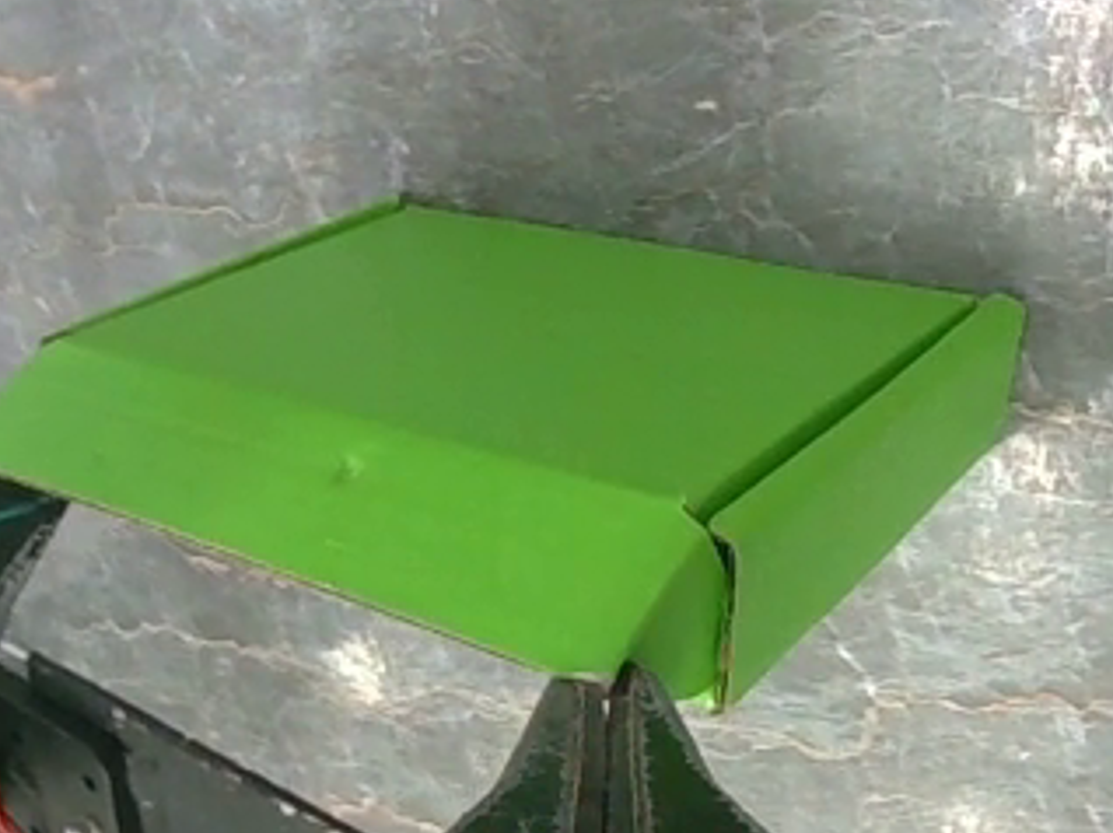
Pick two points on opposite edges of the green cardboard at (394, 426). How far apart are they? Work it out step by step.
Actual size ≈ 13.3 cm
Opposite edges: (22, 368), (925, 510)
Size in pixels = √((925 − 22)² + (510 − 368)²) = 914 px
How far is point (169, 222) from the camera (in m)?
0.316
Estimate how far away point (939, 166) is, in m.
0.202
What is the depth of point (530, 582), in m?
0.148
